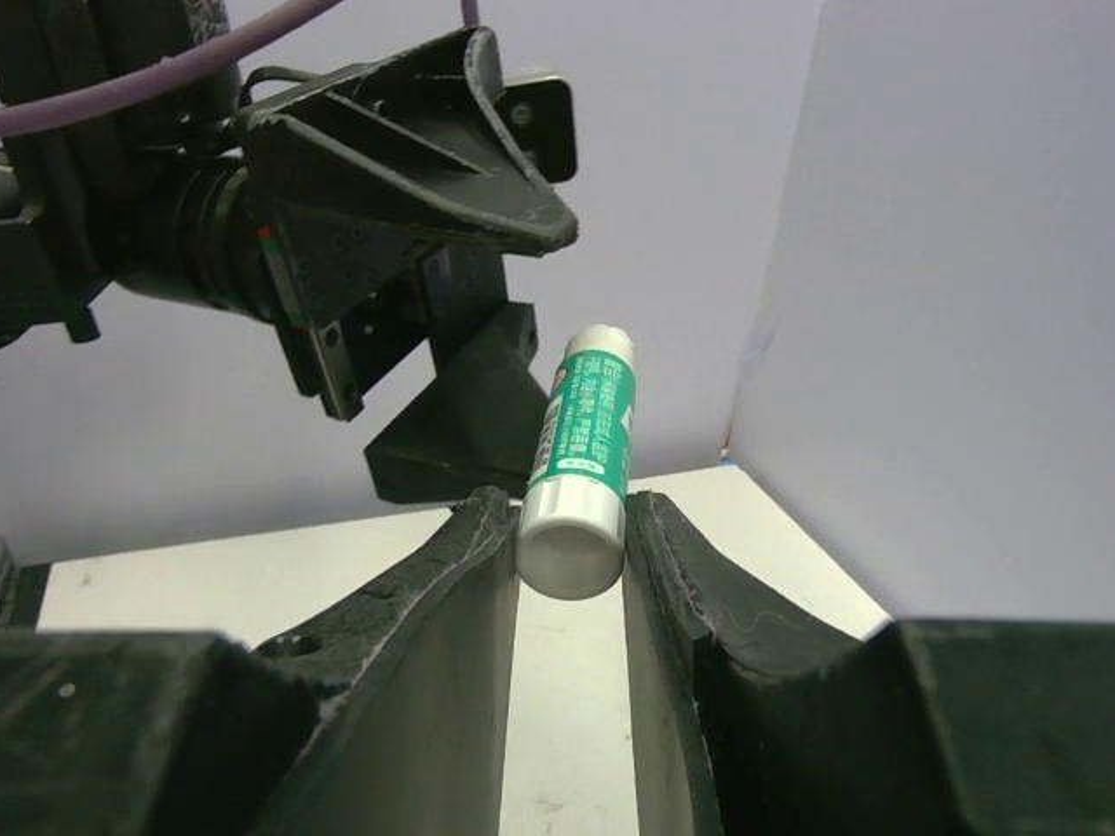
[request] please estimate depth for the glue tube at pixel (572, 521)
[reply] Approximately 12.8 cm
[request] how wide would u say the glue tube at pixel (572, 521) is
[reply] Approximately 1.8 cm
